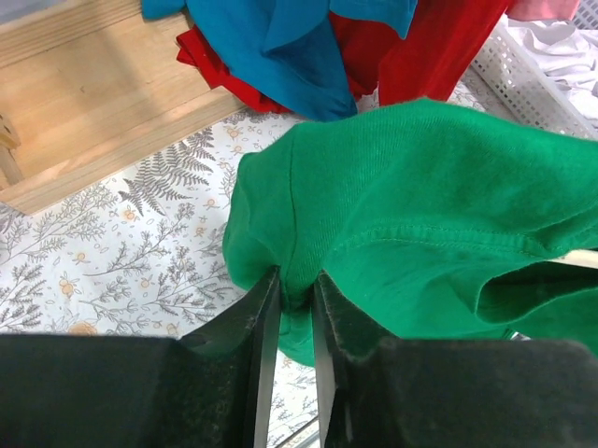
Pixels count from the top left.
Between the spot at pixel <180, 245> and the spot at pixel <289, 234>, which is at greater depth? spot at pixel <180, 245>
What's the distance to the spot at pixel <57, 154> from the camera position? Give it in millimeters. 489
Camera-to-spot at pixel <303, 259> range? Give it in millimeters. 128
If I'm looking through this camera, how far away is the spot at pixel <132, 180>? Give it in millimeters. 496
